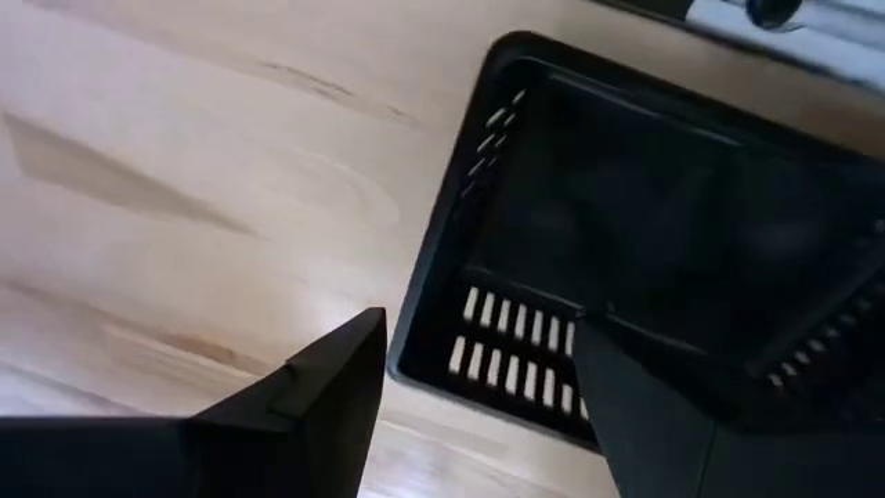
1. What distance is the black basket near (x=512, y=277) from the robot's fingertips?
7.9 centimetres
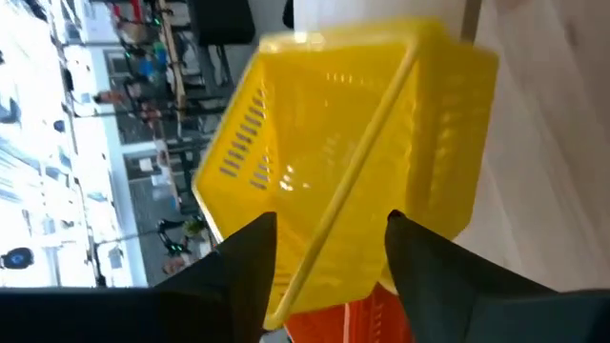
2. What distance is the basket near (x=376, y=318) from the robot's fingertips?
9.6 centimetres
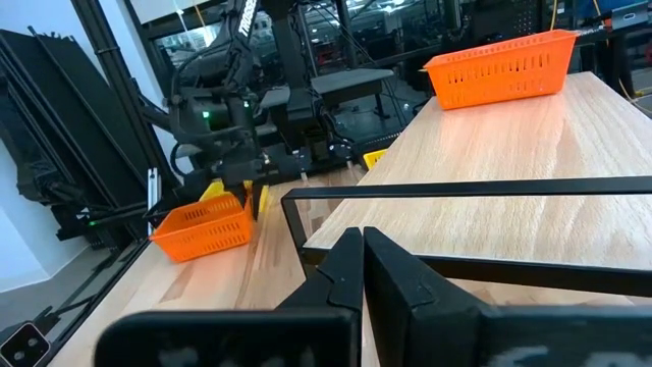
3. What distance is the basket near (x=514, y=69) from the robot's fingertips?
37.1 centimetres
